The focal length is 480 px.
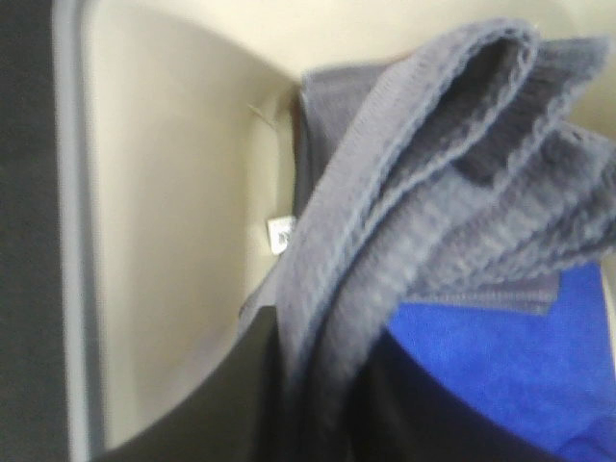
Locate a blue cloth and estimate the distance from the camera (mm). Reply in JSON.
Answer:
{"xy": [500, 366], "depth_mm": 326}

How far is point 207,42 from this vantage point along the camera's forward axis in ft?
1.006

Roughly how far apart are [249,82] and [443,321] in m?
0.223

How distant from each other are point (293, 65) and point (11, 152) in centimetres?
30.6

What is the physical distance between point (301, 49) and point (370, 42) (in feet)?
0.167

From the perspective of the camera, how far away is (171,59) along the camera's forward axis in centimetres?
28.2

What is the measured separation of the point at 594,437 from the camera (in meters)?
0.309

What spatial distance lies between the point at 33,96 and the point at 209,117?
26.3 cm

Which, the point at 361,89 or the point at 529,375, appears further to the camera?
the point at 361,89

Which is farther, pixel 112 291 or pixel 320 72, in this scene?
pixel 320 72

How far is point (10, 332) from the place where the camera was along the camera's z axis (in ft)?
1.444

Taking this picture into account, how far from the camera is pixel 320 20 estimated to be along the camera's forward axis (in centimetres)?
33.4

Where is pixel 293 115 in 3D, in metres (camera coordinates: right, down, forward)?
(-0.013, -0.082, 0.400)

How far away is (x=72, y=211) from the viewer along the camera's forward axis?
20.0cm

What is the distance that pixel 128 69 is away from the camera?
24.7 centimetres

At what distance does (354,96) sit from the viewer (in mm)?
373

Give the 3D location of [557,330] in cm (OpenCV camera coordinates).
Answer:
(16.6, 7.7, 32.4)

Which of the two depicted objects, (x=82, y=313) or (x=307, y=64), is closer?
(x=82, y=313)
